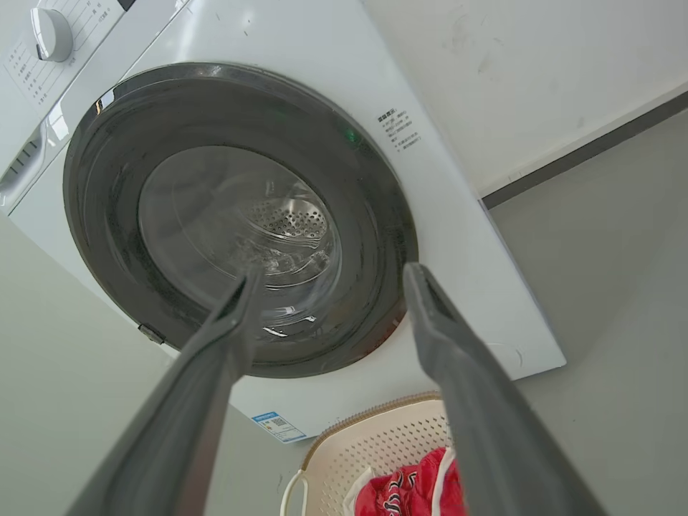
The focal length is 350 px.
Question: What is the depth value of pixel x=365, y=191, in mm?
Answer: About 398 mm

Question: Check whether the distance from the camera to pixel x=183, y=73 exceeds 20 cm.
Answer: Yes

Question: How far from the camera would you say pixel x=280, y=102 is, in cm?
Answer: About 34.6 cm

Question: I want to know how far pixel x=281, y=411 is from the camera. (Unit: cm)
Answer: About 73.4 cm

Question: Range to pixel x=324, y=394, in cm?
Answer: About 68.3 cm

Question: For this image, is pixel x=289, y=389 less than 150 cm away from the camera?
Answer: Yes

